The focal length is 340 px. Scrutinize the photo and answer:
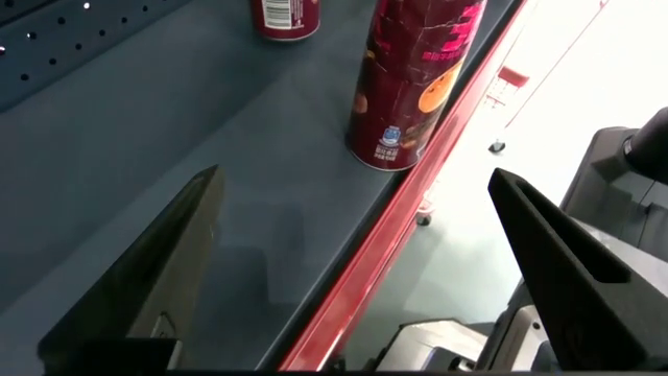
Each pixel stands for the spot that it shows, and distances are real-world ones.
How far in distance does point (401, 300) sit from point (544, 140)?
1.106 meters

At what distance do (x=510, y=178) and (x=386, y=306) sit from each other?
1.110m

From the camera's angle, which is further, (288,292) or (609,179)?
(609,179)

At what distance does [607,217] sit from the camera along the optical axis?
42.9 cm

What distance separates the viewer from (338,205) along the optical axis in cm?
25.5

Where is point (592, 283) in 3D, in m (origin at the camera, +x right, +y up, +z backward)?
(0.061, -0.021, -0.081)

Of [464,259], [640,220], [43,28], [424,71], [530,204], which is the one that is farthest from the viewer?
[464,259]

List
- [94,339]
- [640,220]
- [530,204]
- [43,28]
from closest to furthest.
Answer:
[94,339] < [530,204] < [43,28] < [640,220]

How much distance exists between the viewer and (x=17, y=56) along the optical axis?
0.881 ft

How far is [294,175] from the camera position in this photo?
0.266 m

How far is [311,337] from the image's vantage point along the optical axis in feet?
0.688

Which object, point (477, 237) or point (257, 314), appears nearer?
point (257, 314)

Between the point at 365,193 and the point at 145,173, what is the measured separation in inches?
6.58

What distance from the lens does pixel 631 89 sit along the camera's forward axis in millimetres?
1671

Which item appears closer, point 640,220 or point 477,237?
point 640,220

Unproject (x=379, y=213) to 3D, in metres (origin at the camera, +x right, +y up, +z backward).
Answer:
(0.036, -0.014, -0.263)

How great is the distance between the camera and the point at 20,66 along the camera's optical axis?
272mm

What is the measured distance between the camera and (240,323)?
0.207 meters

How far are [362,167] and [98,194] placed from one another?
196 mm

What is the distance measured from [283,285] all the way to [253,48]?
0.241 m

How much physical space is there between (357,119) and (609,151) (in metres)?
0.438

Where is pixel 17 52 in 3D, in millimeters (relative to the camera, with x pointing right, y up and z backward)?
(-247, 112, -267)

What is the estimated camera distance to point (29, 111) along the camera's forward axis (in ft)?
0.920
